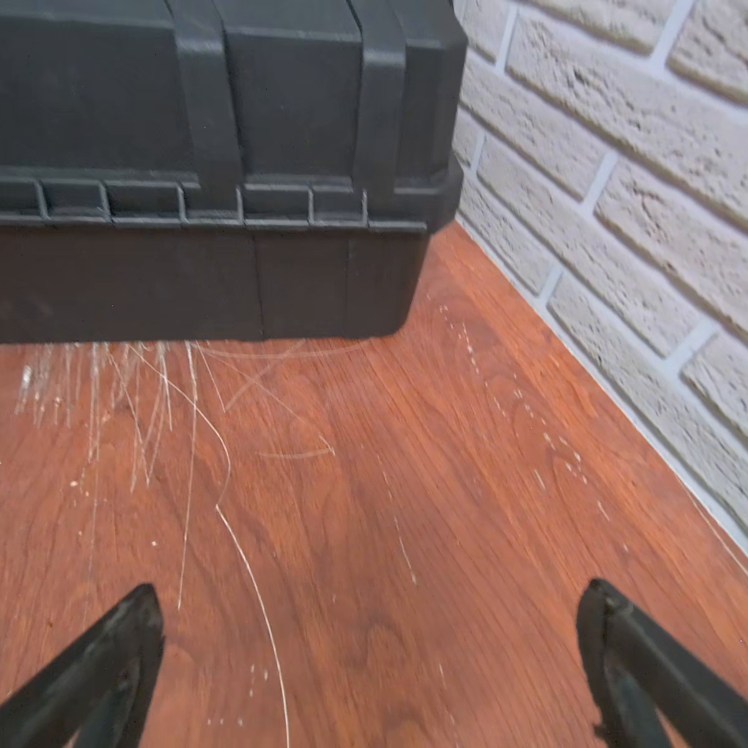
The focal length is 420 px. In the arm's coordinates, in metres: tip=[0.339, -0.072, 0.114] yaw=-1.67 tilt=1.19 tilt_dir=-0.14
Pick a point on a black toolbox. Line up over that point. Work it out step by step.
Black toolbox: pixel (71, 169)
Spot straight below the gripper: (349, 680)
Error right in the image ≈ -0.133 m
Error up in the image ≈ 0.151 m
Image right, in the arm's axes = (cos(yaw), sin(yaw)) = (cos(-1.67), sin(-1.67)) = (-0.099, -0.995)
Image up, in the arm's axes = (-sin(yaw), cos(yaw)) = (0.995, -0.099)
Move = error right × image right + error up × image up = -0.133 × (-0.099, -0.995) + 0.151 × (0.995, -0.099) = (0.163, 0.117) m
Goal = tip + move = (0.339, -0.072) + (0.163, 0.117) = (0.502, 0.045) m
Length of the move = √(0.163² + 0.117²) = 0.201 m
Lined up before the move (within 0.02 m)? 0.201 ≥ 0.02, so no
